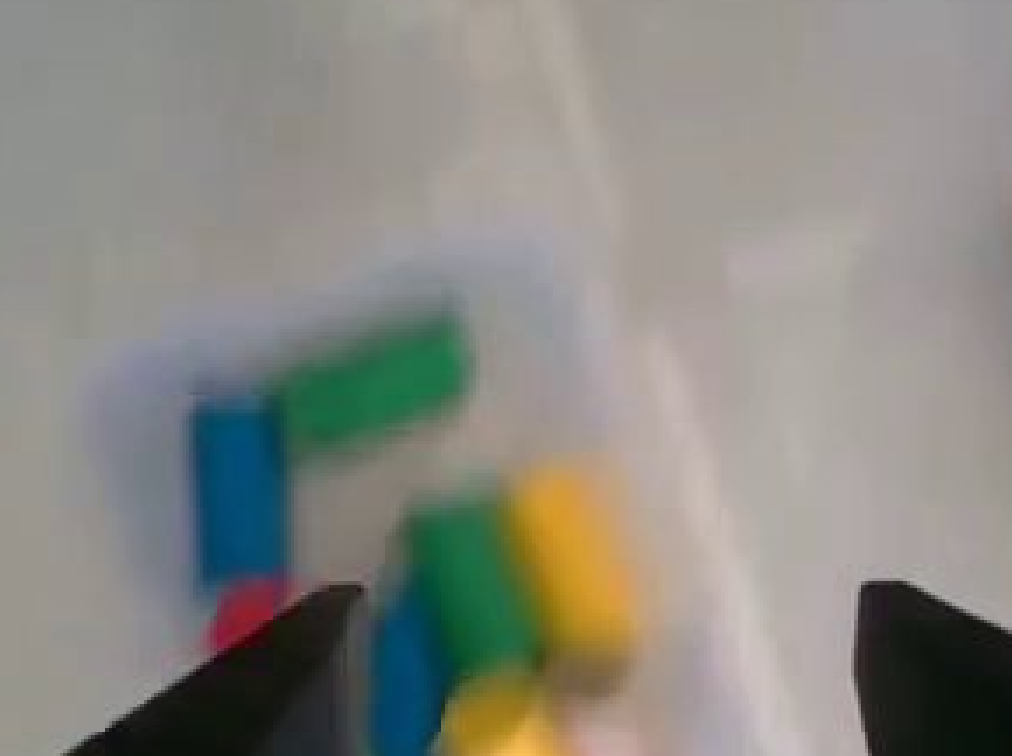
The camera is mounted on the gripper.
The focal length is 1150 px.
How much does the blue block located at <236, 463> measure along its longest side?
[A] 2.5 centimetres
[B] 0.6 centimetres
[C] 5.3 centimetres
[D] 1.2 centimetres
C
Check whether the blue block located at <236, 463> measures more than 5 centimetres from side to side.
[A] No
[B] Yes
A
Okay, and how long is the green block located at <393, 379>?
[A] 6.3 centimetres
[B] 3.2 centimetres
A
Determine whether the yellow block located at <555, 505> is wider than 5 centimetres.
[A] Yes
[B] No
B
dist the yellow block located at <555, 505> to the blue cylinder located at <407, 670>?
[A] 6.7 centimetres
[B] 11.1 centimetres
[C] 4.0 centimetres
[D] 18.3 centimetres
A
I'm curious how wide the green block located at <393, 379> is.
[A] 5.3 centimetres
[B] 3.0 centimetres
B
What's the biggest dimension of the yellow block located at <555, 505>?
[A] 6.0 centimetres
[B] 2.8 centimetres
A
